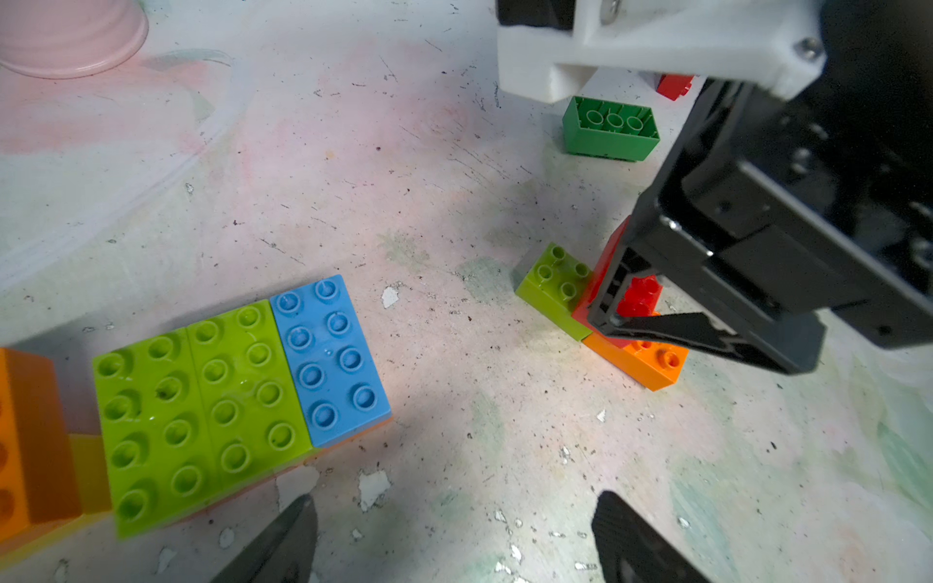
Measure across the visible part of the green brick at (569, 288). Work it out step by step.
Real span ≈ 3.5 cm
Edges: (548, 317), (586, 267)
Span in pixels = √((586 - 548)² + (317 - 267)²) = 63 px
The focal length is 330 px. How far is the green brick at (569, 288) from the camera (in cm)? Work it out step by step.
Depth = focal length · real span / span in pixels = 330 · 3.5 / 63 = 18.3 cm
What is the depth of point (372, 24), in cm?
26.8
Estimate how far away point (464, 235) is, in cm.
21.1
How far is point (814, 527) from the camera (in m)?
0.181
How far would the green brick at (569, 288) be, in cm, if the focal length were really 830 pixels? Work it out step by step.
Depth = focal length · real span / span in pixels = 830 · 3.5 / 63 = 46.1 cm
